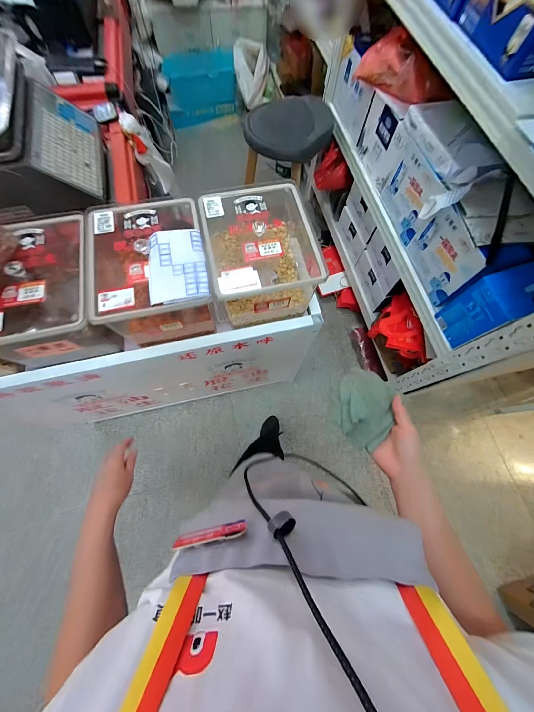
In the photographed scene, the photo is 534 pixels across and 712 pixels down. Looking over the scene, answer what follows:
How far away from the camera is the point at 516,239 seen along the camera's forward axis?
669 millimetres

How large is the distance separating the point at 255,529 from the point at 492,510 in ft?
4.450

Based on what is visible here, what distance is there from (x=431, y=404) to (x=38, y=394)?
194.0cm

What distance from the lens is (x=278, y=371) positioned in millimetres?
1327

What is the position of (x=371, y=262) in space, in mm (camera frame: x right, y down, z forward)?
(494, -439, 1195)

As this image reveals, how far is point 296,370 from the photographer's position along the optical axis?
1319 millimetres

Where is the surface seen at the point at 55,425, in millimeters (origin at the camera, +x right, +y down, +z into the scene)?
(-1070, 353, 1285)

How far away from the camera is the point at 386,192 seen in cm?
100.2

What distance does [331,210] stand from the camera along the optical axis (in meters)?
1.491

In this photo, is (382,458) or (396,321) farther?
(396,321)

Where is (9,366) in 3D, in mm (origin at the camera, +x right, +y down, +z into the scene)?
(-623, 26, 614)

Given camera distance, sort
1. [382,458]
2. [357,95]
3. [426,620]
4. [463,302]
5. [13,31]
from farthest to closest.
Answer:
[357,95] > [13,31] > [463,302] > [382,458] > [426,620]

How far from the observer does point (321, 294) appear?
1449 millimetres

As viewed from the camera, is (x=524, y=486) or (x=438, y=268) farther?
(x=524, y=486)

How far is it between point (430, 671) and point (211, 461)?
46.57 inches

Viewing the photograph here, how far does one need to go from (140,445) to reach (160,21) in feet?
8.530

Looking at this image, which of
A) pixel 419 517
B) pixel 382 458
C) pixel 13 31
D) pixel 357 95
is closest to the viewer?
pixel 419 517

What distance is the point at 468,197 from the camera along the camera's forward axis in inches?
32.55

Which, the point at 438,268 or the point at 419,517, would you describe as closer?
the point at 419,517

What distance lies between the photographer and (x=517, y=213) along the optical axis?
2.332 feet

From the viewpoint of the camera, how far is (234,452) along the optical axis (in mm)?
1239

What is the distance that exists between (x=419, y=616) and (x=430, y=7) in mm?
1275

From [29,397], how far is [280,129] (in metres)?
1.743
